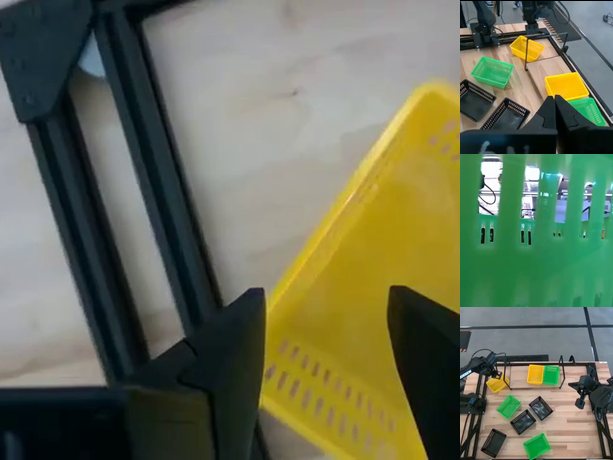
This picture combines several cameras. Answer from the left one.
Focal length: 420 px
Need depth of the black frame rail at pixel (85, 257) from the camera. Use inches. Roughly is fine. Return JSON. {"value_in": 10}
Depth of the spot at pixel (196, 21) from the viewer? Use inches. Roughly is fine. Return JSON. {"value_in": 9}
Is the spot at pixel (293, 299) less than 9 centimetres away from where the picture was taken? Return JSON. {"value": false}
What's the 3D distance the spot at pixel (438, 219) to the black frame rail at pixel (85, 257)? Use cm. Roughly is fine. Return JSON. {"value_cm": 19}
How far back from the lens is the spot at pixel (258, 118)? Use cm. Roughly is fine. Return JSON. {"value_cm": 23}
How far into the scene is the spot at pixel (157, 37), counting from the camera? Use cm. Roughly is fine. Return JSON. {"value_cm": 24}
